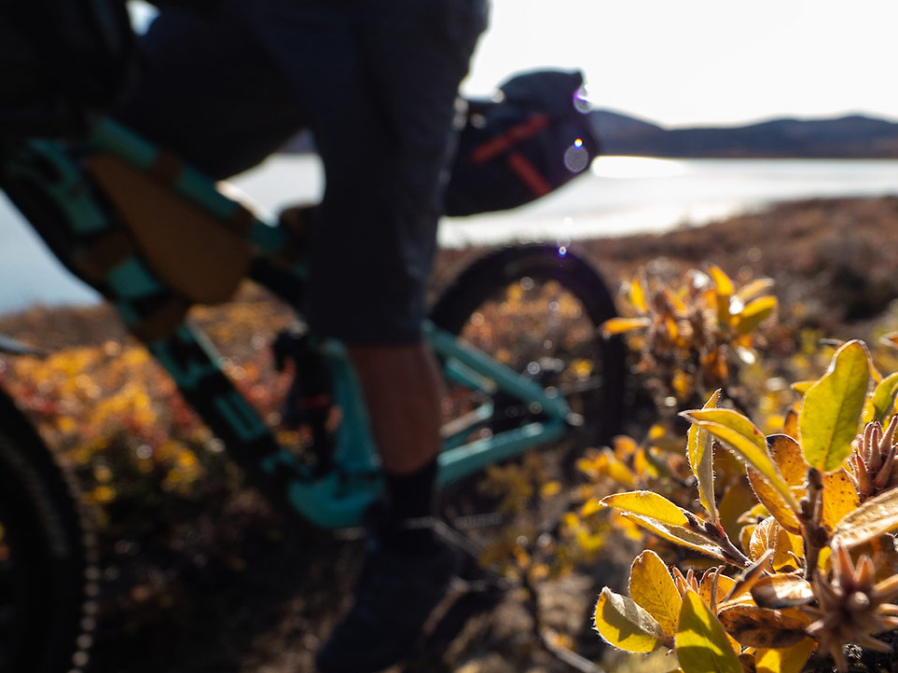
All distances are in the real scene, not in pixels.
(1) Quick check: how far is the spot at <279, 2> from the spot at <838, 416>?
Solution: 0.807 metres
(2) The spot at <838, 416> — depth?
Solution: 0.332 metres
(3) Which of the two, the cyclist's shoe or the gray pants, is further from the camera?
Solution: the cyclist's shoe
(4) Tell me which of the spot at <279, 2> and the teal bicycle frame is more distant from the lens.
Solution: the teal bicycle frame
